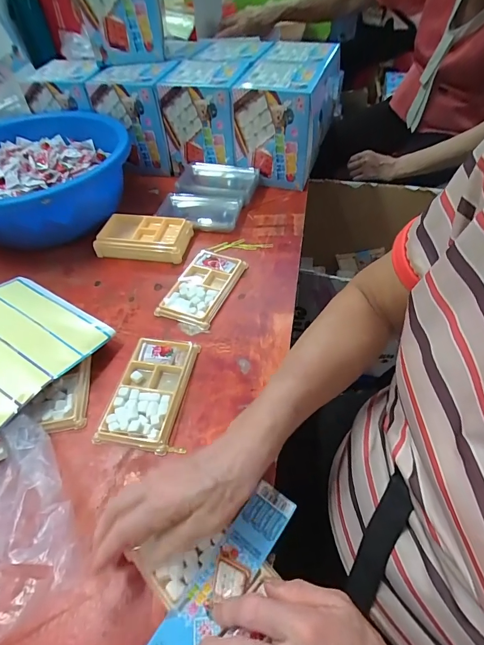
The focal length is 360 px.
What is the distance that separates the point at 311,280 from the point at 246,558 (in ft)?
1.693

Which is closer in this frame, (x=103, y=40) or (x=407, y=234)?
(x=407, y=234)

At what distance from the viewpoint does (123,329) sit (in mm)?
483

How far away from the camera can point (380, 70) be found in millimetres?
1928

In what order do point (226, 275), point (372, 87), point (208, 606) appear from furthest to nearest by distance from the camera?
point (372, 87)
point (226, 275)
point (208, 606)

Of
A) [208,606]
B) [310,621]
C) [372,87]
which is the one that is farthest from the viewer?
[372,87]

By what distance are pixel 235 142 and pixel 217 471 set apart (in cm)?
59.3

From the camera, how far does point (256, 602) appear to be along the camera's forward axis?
0.251 m

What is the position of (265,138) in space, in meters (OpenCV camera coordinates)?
(0.041, -0.321, 0.635)

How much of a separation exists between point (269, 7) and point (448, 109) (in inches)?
21.07

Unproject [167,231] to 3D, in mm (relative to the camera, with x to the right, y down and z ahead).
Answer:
(-121, -149, 594)

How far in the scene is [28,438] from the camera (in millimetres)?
357

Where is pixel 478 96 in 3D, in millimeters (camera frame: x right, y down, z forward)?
(607, -580, 933)

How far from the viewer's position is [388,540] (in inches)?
11.70

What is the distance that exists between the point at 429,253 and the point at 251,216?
15.74 inches

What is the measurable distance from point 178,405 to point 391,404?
0.222 metres

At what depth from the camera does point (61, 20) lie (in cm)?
103.9

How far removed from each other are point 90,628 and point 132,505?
0.105 metres

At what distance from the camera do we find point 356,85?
1.798 metres

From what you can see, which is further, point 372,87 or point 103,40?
point 372,87

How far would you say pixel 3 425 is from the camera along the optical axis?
14.26 inches

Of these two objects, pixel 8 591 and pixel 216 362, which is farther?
pixel 216 362

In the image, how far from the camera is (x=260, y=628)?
0.242 metres
